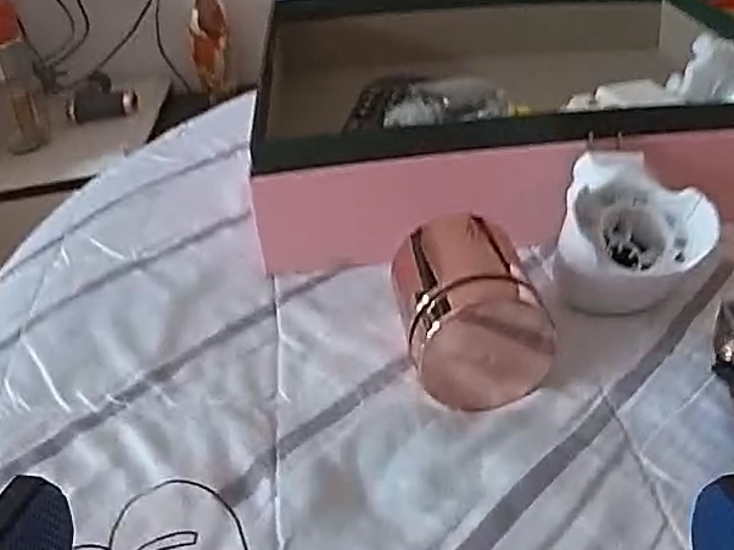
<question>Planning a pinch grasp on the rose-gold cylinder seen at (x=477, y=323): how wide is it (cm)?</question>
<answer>About 4.1 centimeters</answer>
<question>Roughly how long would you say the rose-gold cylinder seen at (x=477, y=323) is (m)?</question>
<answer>About 0.065 meters</answer>
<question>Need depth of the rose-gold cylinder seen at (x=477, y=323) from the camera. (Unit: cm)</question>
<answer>About 22.0 centimeters</answer>
